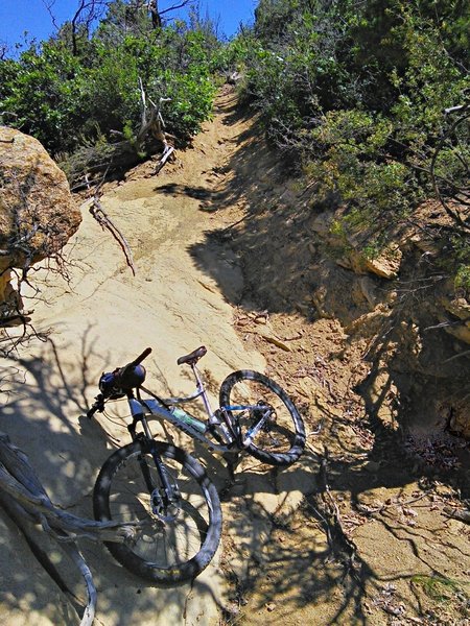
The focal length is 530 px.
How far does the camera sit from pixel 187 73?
439 inches

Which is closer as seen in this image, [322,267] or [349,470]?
[349,470]

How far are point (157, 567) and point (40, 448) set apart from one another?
112 centimetres

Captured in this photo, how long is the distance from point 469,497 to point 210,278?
390 centimetres

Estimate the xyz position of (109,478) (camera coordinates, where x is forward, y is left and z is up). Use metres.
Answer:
(3.44, 0.82, -1.08)

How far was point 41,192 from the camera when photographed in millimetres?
3287

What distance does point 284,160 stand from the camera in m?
8.82

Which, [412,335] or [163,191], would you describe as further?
[163,191]

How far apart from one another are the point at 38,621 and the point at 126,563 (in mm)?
597

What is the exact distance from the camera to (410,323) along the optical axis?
18.5 ft

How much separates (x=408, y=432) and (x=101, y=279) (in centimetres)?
380

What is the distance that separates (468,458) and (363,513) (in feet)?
3.98

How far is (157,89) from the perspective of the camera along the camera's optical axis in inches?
394

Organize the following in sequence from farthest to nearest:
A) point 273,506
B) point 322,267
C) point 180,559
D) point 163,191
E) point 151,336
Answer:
point 163,191 > point 322,267 > point 151,336 > point 273,506 > point 180,559

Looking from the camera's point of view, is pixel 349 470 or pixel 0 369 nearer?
pixel 0 369

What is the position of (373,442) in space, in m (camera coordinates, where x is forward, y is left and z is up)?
(5.12, -1.34, -1.26)

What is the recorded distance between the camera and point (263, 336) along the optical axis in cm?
615

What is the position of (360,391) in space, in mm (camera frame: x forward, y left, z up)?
(5586, -1331, -834)

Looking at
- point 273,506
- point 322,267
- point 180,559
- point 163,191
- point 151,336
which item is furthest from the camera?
point 163,191

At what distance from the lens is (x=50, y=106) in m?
9.82

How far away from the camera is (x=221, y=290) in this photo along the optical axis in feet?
22.1

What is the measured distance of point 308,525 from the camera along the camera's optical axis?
4.25m

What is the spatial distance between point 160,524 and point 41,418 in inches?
44.4
